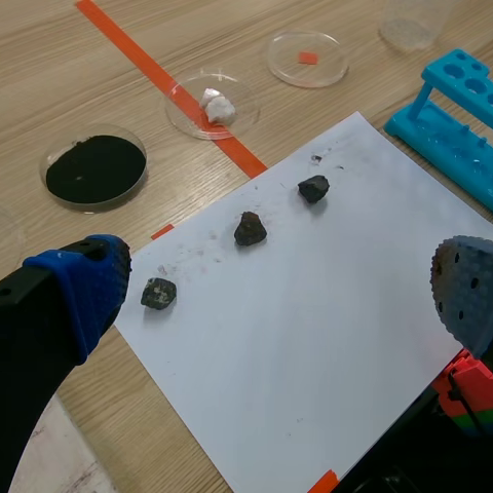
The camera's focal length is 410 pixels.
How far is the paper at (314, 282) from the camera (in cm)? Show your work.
Physical size ≈ 21.1 cm
Edge pixels: (245, 185), (404, 409)
Size in pixels = √((404 − 245)² + (409 − 185)²) = 275 px
Distance from the camera = focal length × physical size ÷ size in pixels = 410 × 21.1 ÷ 275 = 31.5 cm
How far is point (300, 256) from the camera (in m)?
0.321
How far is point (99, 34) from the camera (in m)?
0.439
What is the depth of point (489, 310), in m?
0.091
